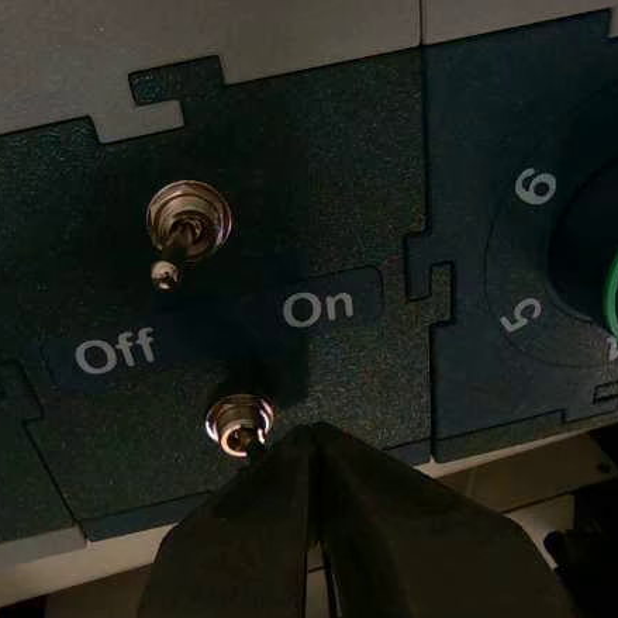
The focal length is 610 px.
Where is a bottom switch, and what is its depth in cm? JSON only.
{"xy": [237, 424], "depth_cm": 14.5}
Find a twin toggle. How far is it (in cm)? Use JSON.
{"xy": [187, 225], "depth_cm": 11.9}
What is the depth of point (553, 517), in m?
0.448
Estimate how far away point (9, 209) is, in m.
0.116
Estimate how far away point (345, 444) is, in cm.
12.1
